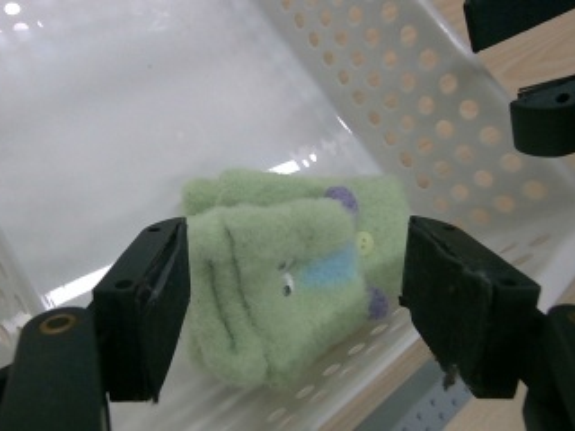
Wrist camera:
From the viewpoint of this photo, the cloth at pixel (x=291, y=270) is 15.2 centimetres away.
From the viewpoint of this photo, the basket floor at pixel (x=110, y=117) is 20.0 centimetres away.
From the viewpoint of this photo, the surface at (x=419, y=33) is 18.6 centimetres away.
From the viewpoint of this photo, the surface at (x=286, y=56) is 24.8 centimetres away.
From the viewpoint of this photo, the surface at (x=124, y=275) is 7.1 centimetres away.
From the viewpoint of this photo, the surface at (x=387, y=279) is 17.7 centimetres away.
